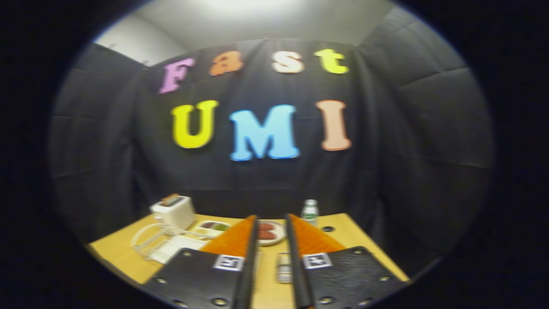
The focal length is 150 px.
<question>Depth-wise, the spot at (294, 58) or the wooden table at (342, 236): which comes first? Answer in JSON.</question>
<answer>{"result": "wooden table at (342, 236)"}</answer>
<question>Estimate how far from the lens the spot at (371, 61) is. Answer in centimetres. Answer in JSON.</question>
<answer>{"result_cm": 65.7}</answer>
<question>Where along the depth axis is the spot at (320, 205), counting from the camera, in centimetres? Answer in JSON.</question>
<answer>{"result_cm": 75.6}</answer>
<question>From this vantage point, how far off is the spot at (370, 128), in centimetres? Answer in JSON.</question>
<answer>{"result_cm": 74.2}</answer>
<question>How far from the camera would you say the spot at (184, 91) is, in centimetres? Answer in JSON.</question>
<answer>{"result_cm": 76.0}</answer>
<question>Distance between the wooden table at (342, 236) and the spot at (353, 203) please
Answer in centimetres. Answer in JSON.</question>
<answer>{"result_cm": 31.4}</answer>
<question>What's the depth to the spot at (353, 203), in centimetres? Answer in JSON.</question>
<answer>{"result_cm": 76.3}</answer>
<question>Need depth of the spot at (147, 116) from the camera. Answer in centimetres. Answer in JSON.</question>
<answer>{"result_cm": 73.0}</answer>
